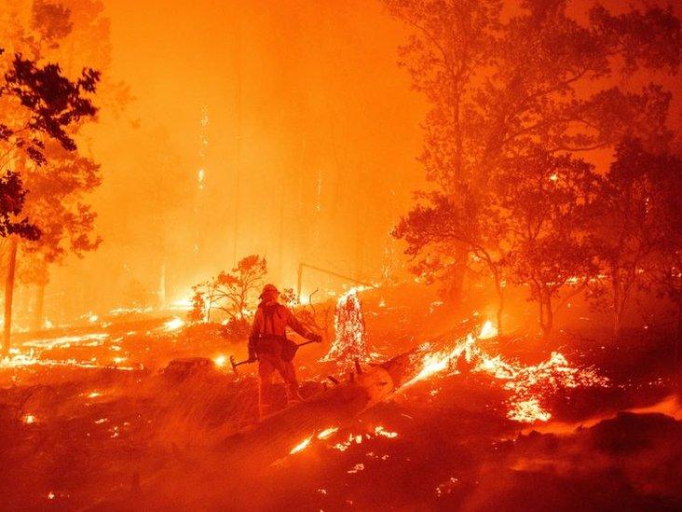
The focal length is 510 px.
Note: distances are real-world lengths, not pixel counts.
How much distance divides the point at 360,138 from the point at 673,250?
52.6 m

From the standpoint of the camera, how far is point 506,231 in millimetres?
16061

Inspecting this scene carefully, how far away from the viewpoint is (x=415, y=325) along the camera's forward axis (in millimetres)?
20865

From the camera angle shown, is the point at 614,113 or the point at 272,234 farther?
the point at 272,234

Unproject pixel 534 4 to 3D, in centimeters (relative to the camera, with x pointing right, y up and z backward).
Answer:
(718, 935, -1907)

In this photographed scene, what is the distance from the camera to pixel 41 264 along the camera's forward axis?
85.1ft

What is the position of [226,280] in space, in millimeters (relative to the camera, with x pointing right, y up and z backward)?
(-4351, -923, -19577)

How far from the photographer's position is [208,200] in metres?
68.0

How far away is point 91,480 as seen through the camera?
7712 mm

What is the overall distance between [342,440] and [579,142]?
1557 centimetres

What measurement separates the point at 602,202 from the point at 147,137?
57072 mm

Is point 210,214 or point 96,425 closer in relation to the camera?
point 96,425

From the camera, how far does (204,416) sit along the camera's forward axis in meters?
10.4

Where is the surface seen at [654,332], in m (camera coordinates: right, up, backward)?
(8.91, -2.17, -14.56)

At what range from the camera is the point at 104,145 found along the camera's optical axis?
6041 cm

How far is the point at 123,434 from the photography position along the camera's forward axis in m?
9.81

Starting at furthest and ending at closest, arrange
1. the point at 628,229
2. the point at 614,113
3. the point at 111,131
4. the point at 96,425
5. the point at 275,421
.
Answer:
the point at 111,131 > the point at 614,113 > the point at 628,229 > the point at 96,425 > the point at 275,421

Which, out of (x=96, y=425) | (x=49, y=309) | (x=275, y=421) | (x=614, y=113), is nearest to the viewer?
(x=275, y=421)

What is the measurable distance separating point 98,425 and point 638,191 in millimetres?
14439

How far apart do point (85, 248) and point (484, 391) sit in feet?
53.2

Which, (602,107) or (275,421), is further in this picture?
(602,107)

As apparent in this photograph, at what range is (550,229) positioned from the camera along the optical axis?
15.3 meters

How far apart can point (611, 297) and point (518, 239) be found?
688cm
